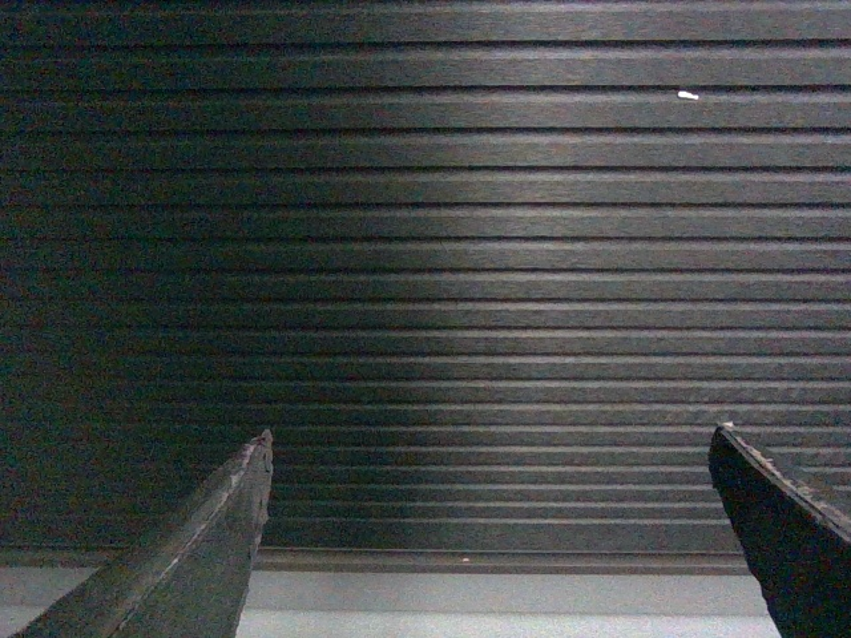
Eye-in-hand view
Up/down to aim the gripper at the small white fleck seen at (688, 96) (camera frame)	up
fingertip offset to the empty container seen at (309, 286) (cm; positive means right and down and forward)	Not found
